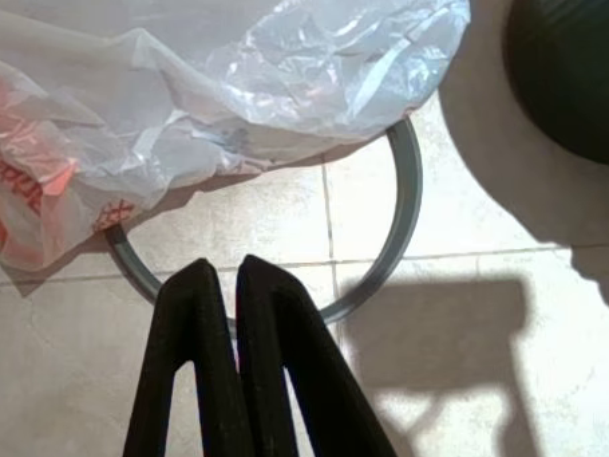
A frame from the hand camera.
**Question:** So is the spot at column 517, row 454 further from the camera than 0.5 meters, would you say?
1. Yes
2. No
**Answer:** 1

